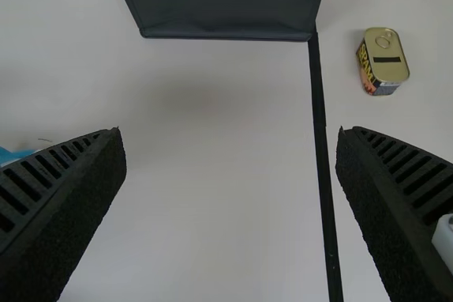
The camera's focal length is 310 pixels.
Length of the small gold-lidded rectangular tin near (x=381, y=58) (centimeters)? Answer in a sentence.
The longest measurement of the small gold-lidded rectangular tin near (x=381, y=58) is around 10.8cm.
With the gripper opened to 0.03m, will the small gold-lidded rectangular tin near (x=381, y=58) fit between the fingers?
No
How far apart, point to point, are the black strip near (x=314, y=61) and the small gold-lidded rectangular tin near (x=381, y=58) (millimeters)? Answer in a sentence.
The 3D distance between the black strip near (x=314, y=61) and the small gold-lidded rectangular tin near (x=381, y=58) comes to 104mm.
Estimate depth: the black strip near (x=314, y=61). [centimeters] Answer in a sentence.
Looking through the camera, the black strip near (x=314, y=61) is about 51.4cm away.
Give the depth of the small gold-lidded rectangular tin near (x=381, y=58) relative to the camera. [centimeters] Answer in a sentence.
The small gold-lidded rectangular tin near (x=381, y=58) is at a depth of 46.6cm.
